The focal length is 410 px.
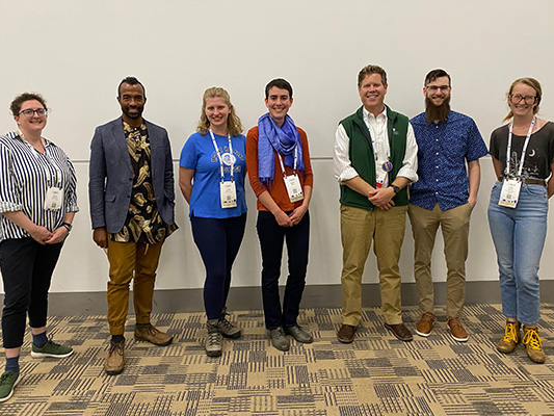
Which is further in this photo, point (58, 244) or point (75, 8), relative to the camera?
point (75, 8)

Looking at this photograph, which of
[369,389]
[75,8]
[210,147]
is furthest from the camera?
[75,8]

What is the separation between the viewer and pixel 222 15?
10.5ft

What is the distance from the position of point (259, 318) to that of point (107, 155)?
164 cm

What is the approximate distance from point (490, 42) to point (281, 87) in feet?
6.24

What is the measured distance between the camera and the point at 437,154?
9.01 feet

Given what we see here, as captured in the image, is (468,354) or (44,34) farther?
(44,34)

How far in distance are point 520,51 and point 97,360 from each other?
3.85 m

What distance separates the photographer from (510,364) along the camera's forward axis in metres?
2.43

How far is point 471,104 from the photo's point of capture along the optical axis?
333 centimetres

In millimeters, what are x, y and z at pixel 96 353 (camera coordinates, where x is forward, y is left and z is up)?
(2703, 1185, -950)

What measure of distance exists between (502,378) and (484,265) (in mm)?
1355

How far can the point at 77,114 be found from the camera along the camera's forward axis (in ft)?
10.6

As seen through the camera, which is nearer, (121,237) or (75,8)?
(121,237)

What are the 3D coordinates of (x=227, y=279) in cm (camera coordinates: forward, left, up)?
(287, 35, -50)

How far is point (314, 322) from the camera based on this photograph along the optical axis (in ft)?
10.2

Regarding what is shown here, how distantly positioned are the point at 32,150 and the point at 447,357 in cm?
270

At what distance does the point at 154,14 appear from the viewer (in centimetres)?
318

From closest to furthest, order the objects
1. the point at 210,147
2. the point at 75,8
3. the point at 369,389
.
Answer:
the point at 369,389, the point at 210,147, the point at 75,8

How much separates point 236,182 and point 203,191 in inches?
8.6

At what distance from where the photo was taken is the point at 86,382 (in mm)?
2333

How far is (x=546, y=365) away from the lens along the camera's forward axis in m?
2.42

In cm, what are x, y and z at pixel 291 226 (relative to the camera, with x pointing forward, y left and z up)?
(262, -9, -12)
